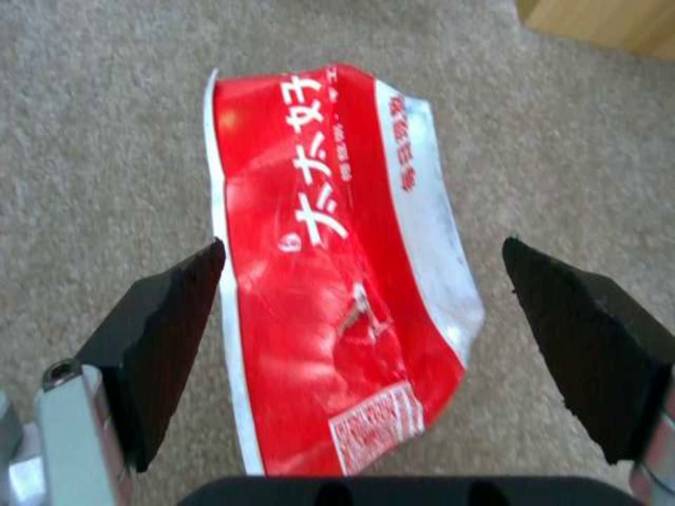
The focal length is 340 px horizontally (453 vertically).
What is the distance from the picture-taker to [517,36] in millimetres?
290

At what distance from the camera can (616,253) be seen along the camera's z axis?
0.820 feet

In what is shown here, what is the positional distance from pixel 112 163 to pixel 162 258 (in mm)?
49

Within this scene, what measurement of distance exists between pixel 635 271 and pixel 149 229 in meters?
0.325

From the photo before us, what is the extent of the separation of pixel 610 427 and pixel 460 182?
6.52 inches

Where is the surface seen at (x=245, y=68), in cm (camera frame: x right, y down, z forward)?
(-6.0, -8.5, 21.5)

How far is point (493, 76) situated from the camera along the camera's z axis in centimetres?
26.9

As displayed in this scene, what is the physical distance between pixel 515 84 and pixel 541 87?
26mm

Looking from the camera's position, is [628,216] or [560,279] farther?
[628,216]

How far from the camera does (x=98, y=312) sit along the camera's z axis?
0.158m

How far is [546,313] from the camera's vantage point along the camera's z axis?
10.2cm

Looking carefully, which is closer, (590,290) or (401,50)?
(590,290)

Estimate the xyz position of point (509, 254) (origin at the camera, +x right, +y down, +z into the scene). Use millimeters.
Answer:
(59, 1, 119)

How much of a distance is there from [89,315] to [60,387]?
11.3cm

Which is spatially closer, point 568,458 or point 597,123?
point 568,458

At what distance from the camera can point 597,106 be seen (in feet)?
0.954

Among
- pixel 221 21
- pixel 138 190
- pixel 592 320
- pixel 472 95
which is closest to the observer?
pixel 592 320

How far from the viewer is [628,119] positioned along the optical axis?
296 millimetres

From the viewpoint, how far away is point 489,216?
0.757 feet

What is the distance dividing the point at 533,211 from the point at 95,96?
0.281 metres

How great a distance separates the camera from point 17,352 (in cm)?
14.6

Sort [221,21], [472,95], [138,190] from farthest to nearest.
[472,95] > [221,21] > [138,190]

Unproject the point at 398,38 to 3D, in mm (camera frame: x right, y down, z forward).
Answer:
(43, -118, 255)
